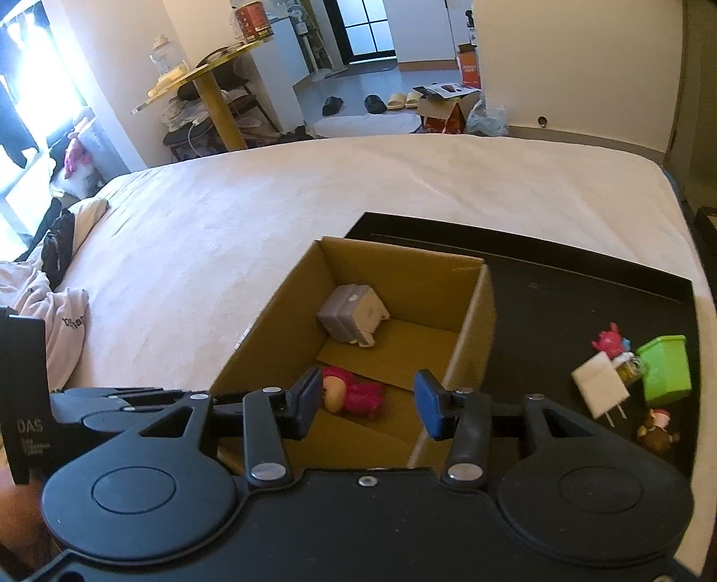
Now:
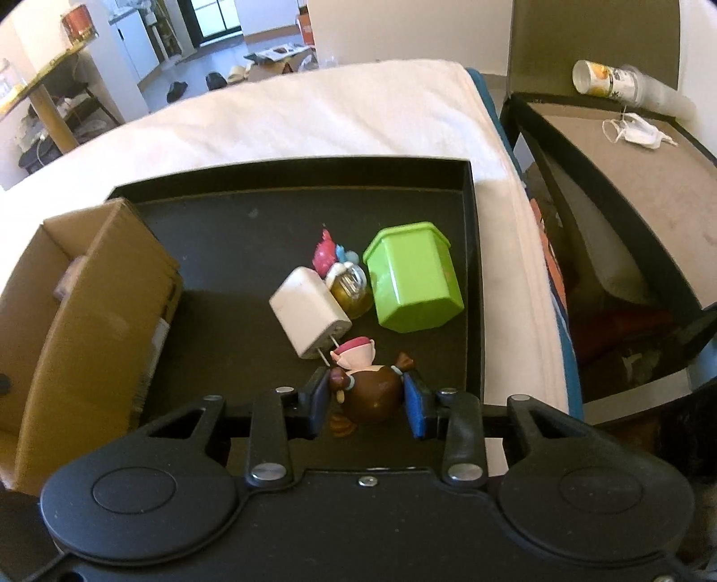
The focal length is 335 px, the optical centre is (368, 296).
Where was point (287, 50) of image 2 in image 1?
[455, 90]
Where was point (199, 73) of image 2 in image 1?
[350, 92]
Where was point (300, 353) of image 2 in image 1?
[597, 416]
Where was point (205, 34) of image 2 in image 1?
[355, 52]
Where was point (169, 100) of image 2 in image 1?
[325, 113]
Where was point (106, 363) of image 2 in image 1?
hidden
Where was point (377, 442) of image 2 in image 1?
hidden
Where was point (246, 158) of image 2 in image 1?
[509, 225]
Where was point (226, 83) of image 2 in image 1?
[387, 109]
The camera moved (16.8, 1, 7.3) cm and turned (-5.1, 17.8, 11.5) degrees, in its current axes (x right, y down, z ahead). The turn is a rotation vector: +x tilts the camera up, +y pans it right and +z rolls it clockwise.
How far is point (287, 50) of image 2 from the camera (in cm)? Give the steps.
In image 1: (455, 90)
Lens distortion: too large to triangulate
Estimated depth ≈ 118.5 cm
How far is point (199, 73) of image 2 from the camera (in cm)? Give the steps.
In image 1: (350, 92)
Lens distortion: too large to triangulate
Estimated depth ≈ 177.3 cm
